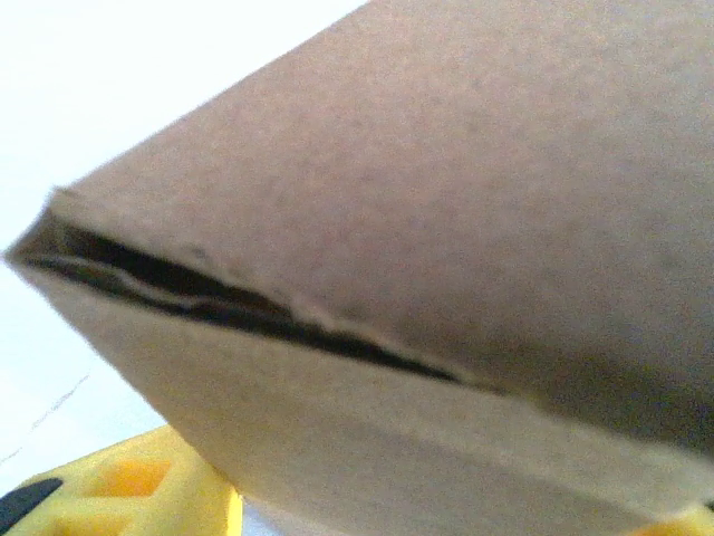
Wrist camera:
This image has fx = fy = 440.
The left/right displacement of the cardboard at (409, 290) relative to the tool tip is 0.4cm right.
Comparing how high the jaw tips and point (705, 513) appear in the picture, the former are higher.
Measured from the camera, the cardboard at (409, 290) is 4.4cm away.
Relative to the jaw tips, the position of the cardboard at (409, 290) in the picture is higher.
